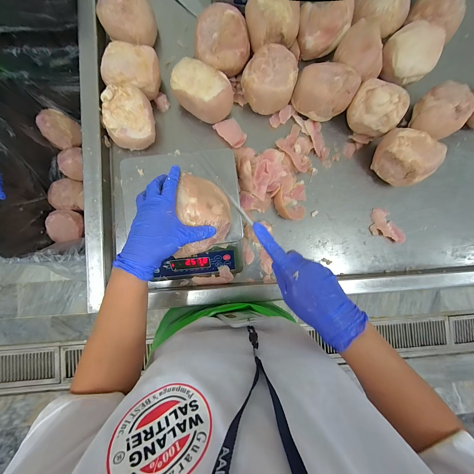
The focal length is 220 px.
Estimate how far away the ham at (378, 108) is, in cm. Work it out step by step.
Opposite edges: (392, 83), (362, 135)
Real span: about 14.7 cm
Apparent span = sqrt((392 - 362)^2 + (135 - 83)^2) = 60 px
Depth = focal length * real span / apparent span = 220 * 14.7 / 60 = 53.9 cm
